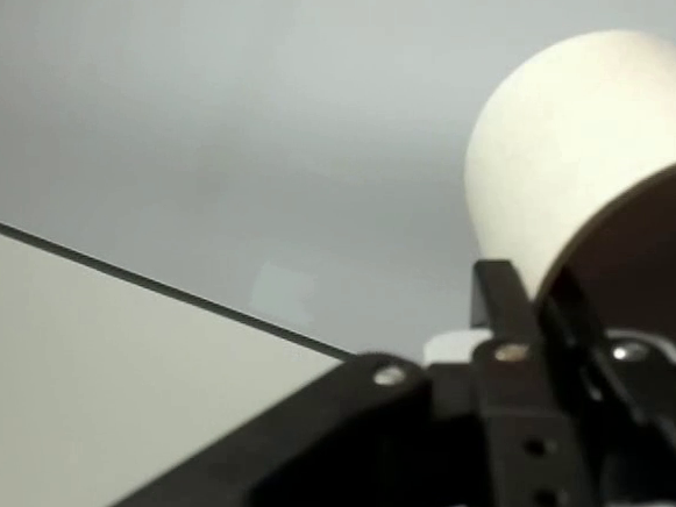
Operator: The point at (172,131) and the white mug at (625,118): distance, in cm?
Robot: Measured point to point, the point at (172,131) and the white mug at (625,118) are 149 cm apart.
Operator: What distance separates the point at (308,386) from the camera, in cm?
Robot: The point at (308,386) appears at a camera distance of 12 cm.
Operator: Along the viewing direction, how far away is the white mug at (625,118), in cm?
Robot: From where the picture was taken, the white mug at (625,118) is about 16 cm away.
